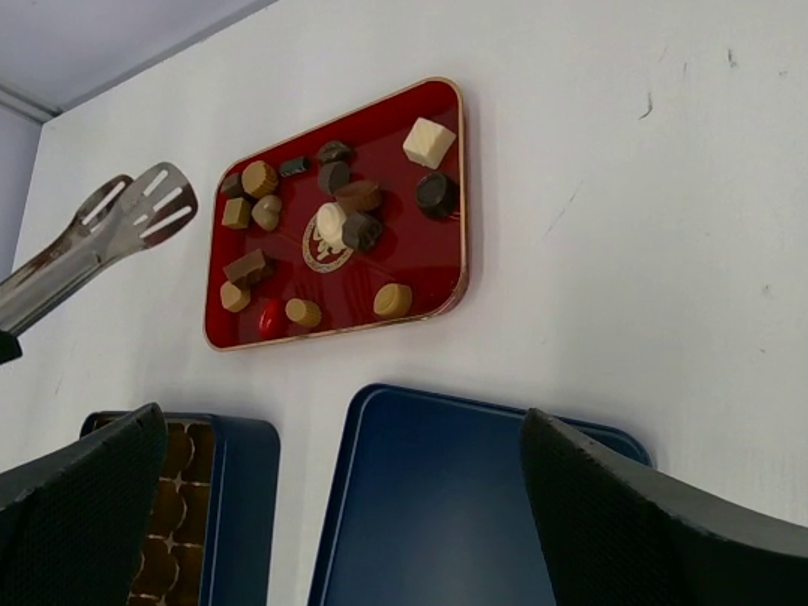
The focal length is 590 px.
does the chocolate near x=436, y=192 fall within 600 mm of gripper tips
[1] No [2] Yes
2
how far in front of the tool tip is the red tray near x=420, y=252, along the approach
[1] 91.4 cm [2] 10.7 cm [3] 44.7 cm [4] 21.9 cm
4
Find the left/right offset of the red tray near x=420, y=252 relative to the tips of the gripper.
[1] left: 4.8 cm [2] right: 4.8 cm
2
